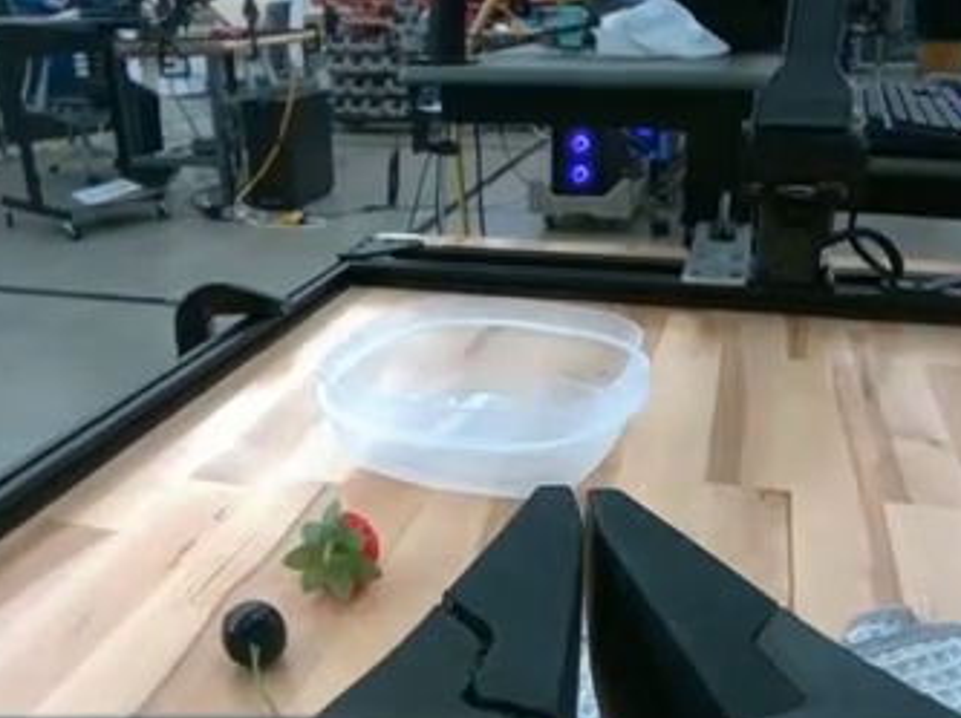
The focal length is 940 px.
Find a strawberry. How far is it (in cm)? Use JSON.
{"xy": [336, 555], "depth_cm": 39.7}
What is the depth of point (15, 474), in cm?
47.0
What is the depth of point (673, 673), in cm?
6.9
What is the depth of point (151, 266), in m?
3.372
